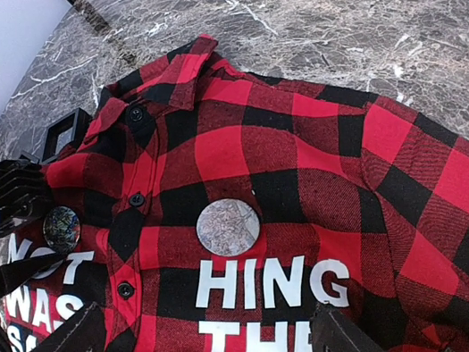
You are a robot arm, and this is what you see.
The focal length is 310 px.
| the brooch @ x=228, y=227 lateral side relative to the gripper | right |
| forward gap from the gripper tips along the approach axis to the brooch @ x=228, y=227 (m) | 0.11 |
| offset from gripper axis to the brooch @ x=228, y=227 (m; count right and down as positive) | [0.01, 0.04] |
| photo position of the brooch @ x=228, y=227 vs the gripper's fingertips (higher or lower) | higher |
